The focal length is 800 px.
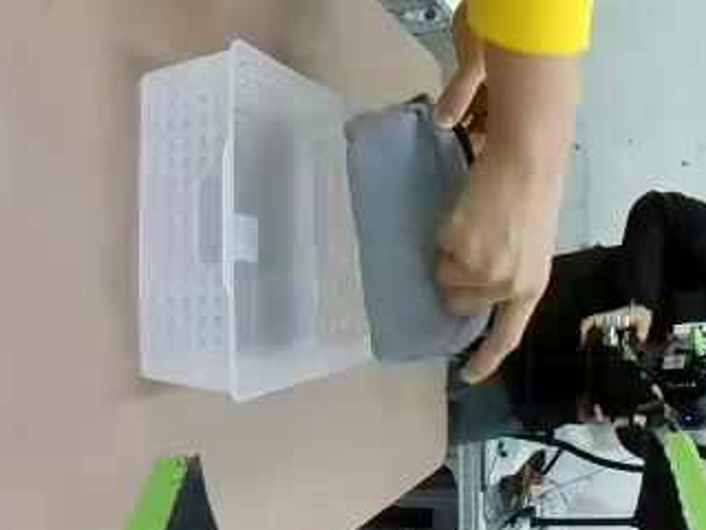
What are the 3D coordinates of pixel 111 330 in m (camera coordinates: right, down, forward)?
(-0.143, 0.039, 0.460)

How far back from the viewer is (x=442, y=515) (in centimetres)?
219.8

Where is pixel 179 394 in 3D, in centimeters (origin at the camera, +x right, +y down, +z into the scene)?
(-11.6, 8.7, 52.7)

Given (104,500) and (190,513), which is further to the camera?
(104,500)

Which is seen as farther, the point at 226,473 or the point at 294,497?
the point at 294,497

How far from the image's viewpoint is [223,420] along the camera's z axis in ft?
1.890

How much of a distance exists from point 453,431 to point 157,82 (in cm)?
88.3

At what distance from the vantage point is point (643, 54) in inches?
135.63

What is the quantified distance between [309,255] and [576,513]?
281.8 cm

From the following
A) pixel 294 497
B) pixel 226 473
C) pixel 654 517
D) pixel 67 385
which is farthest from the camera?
pixel 294 497

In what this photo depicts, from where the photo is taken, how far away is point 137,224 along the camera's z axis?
48.6 centimetres

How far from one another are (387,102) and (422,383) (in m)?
0.364

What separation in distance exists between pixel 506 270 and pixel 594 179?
323.9 cm

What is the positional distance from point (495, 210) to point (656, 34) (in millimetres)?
3378

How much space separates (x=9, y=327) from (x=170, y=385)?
151 mm

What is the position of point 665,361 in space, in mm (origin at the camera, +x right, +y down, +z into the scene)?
(414, 131, 1008)

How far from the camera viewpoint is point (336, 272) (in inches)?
28.31

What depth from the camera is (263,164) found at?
2.079 feet

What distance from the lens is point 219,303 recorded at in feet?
1.492

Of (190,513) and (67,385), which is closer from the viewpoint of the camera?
(190,513)

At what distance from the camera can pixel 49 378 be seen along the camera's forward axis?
410 millimetres

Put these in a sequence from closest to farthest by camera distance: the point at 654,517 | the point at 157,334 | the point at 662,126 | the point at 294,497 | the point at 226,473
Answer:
the point at 654,517
the point at 157,334
the point at 226,473
the point at 294,497
the point at 662,126

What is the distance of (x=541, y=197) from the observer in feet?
1.567
